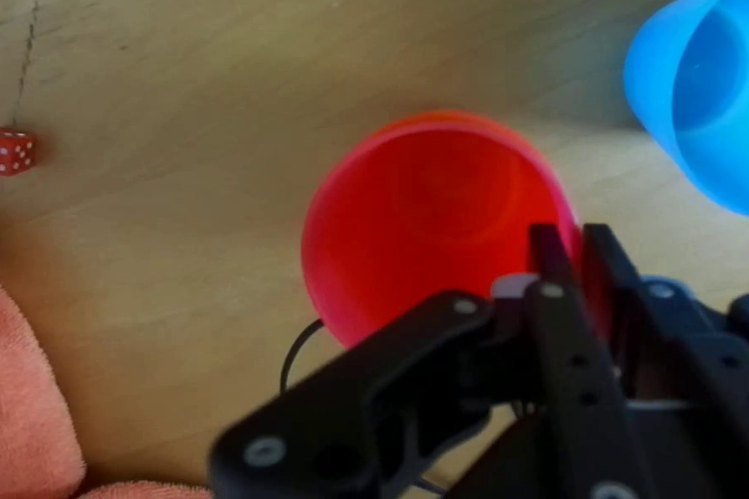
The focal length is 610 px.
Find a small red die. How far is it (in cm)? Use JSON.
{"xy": [3, 146], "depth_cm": 24.6}
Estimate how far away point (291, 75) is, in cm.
25.4
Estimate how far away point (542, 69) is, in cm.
25.5
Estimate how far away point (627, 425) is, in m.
0.081
